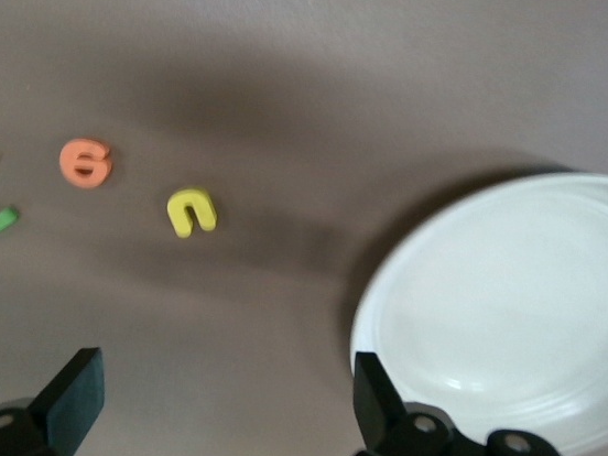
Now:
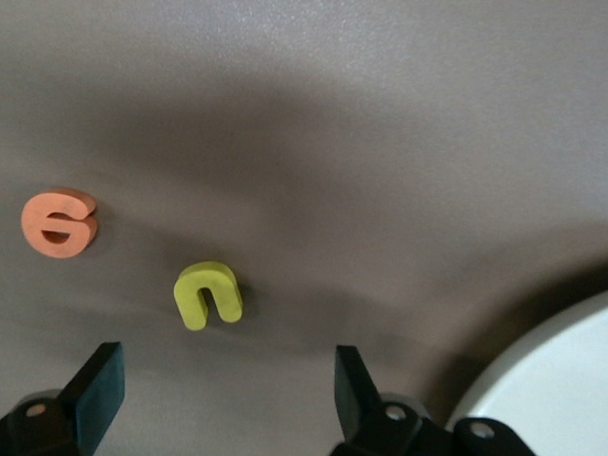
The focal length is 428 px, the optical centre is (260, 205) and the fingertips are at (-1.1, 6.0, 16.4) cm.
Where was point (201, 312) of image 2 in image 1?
[187, 223]
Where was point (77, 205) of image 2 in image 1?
[97, 150]
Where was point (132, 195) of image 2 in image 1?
[136, 141]
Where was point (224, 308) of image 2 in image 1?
[203, 221]
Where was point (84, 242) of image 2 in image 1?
[103, 176]
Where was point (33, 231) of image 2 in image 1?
[67, 169]
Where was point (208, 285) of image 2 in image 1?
[192, 204]
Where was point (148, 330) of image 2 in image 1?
[150, 239]
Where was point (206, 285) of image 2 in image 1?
[190, 204]
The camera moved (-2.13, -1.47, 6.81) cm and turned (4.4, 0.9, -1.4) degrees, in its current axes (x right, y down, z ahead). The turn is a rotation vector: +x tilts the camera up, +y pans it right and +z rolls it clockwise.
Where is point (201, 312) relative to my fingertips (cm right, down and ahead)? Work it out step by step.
Match in image 1: (187, 223)
Lens distortion: small
Corrected for the turn = (187, 223) rotated by (-4.4, -0.9, 1.4) degrees = (179, 254)
Shift in y = 254 - 312 = -58 px
Pixels from centre = 254 - 205 = 49 px
Depth = (focal length * move down - pixels from centre * move ahead) / shift = (428 * (-1.47) - 49 * 6.81) / (-58) = (-629.16 - 333.69) / (-58) = -962.85 / (-58) = 16.6 cm
Right of the camera = (x - centre x) * depth / focal length = (201 - 260) * 16.6 / 428 = -2.3 cm
Down from the camera = (y - centre y) * depth / focal length = (312 - 205) * 16.6 / 428 = 4.2 cm
From the fingertips = (right, down, depth) - fingertips = (-2.3, 4.2, 16.6) - (-1.1, 6.0, 16.4) = (-1.2, -1.8, 0.2) cm
Between the fingers? maybe
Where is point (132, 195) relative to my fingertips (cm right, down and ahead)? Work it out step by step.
Match in image 1: (136, 141)
Lens distortion: small
Corrected for the turn = (136, 141) rotated by (-4.4, -0.9, 1.4) degrees = (131, 171)
Shift in y = 171 - 195 = -24 px
Pixels from centre = 171 - 205 = -34 px
Depth = (focal length * move down - pixels from centre * move ahead) / shift = (428 * (-1.47) - (-34) * 6.81) / (-24) = (-629.16 - (-231.54)) / (-24) = -397.62 / (-24) = 16.6 cm
Right of the camera = (x - centre x) * depth / focal length = (132 - 260) * 16.6 / 428 = -5.0 cm
Down from the camera = (y - centre y) * depth / focal length = (195 - 205) * 16.6 / 428 = -0.4 cm
From the fingertips = (right, down, depth) - fingertips = (-5.0, -0.4, 16.6) - (-1.1, 6.0, 16.4) = (-3.9, -6.4, 0.2) cm
Between the fingers? no
